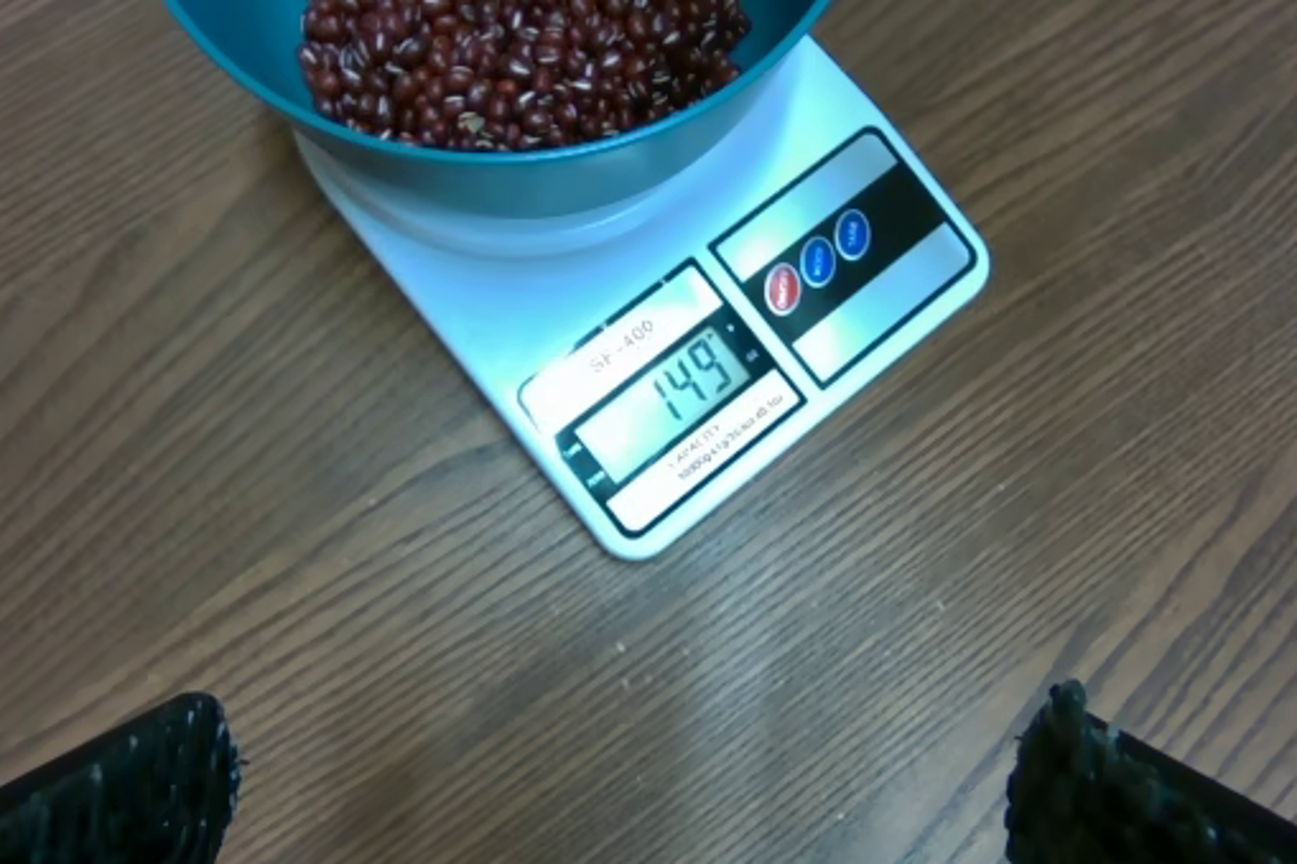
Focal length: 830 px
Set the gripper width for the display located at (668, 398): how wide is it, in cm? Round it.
Something like 2cm.
